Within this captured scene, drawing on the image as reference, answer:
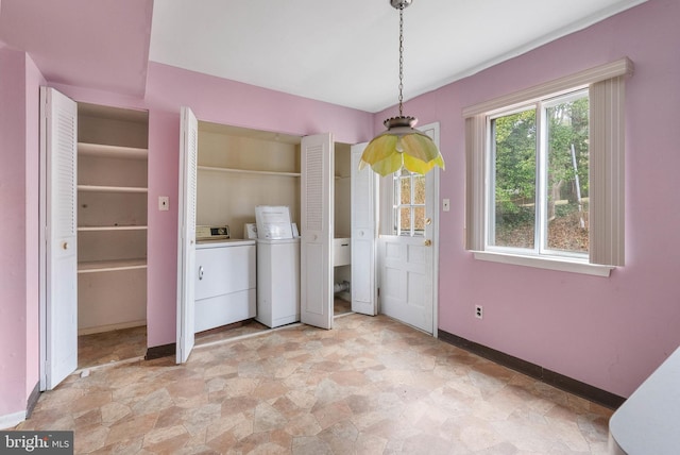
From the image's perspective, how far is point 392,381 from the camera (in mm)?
2334

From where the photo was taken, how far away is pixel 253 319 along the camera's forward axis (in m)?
3.72

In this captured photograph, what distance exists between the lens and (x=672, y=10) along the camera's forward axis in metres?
1.76

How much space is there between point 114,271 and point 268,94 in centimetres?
249

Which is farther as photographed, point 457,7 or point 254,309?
point 254,309

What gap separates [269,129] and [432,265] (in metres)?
2.24

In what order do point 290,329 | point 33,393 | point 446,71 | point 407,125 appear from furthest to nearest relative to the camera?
point 290,329, point 446,71, point 33,393, point 407,125

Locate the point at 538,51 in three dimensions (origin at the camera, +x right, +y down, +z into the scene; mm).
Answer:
(1508, -1338, 2359)

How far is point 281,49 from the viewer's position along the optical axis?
97.8 inches

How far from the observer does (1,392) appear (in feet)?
6.03

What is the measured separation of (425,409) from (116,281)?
10.7ft

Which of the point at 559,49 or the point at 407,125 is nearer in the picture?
the point at 407,125

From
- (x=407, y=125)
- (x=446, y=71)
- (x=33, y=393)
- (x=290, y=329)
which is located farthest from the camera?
(x=290, y=329)

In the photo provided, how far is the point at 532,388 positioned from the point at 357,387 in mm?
1269

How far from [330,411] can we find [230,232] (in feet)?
8.51

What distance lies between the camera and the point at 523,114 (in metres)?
2.58

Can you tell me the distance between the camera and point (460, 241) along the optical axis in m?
2.95

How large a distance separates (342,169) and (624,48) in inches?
125

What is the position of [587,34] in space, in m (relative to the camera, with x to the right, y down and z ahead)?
(1.67, -1.30, 2.10)

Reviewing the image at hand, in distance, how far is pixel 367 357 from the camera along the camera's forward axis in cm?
272

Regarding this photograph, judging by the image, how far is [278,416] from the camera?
192cm

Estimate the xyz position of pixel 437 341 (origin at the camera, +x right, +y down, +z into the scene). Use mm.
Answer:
(973, 1144, 3104)

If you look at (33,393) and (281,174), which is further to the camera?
(281,174)
